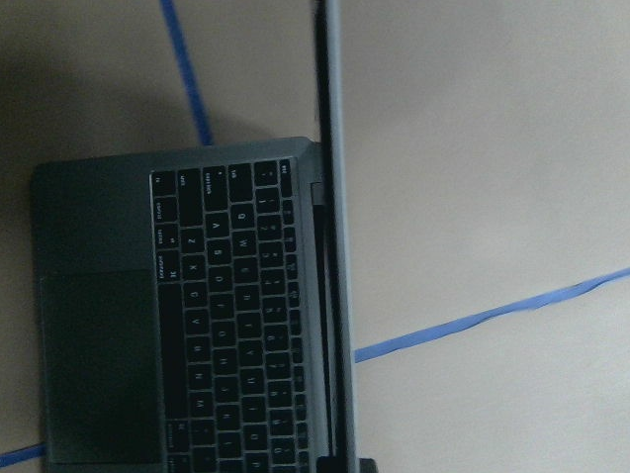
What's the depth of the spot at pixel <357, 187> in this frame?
Close to 0.374 metres.
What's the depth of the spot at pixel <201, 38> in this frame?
Close to 0.370 metres.
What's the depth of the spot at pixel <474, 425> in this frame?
Close to 0.378 metres.
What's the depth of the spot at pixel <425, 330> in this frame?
Close to 0.375 metres.
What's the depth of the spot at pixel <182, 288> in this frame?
Close to 0.315 metres.
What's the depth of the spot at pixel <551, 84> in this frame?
Close to 0.392 metres.
